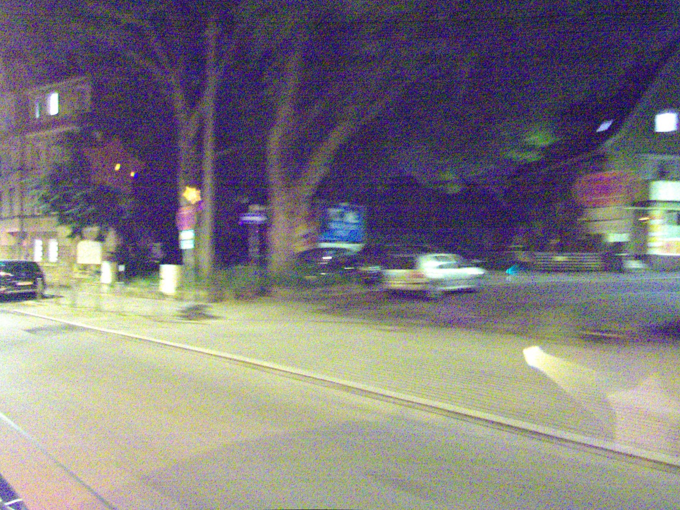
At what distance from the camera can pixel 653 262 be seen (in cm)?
2334

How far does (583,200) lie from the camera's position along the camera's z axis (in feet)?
88.7

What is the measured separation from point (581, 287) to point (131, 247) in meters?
19.4

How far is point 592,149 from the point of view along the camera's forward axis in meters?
25.3

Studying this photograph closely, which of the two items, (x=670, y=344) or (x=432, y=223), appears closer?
(x=670, y=344)

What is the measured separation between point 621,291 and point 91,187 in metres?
21.1

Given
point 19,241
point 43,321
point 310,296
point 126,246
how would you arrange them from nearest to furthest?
point 43,321 < point 310,296 < point 126,246 < point 19,241

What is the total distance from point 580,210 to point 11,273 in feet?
99.2

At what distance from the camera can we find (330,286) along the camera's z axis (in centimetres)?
1441

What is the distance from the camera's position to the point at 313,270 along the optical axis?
1529 centimetres

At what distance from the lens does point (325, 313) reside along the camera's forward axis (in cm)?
1168

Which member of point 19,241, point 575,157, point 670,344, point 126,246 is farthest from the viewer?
point 19,241

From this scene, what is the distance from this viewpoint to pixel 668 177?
82.5 feet

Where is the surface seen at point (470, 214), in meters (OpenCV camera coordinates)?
(10.52, -3.20, 35.03)

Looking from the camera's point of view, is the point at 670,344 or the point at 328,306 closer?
the point at 670,344

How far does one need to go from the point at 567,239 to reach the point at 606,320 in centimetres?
2196

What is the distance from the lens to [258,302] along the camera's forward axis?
13.2 metres

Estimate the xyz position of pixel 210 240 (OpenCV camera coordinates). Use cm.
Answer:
(-460, -49, 1478)

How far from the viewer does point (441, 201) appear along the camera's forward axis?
34742 mm

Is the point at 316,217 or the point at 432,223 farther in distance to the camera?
the point at 432,223

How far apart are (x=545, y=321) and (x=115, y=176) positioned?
1590 cm

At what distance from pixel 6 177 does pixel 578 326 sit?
3650cm

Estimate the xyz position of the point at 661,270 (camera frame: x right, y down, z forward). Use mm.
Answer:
(16926, 822, 23439)
